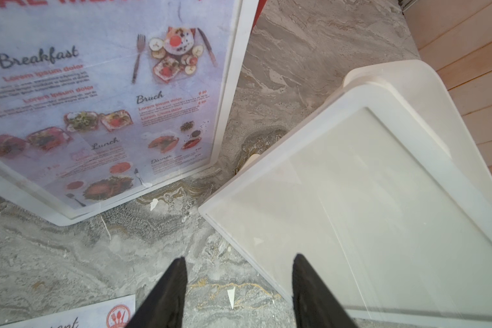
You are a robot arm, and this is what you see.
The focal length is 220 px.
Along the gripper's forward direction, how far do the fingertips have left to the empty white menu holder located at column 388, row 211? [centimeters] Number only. 2.6
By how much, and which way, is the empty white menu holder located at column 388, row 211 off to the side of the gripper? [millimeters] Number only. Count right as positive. +80
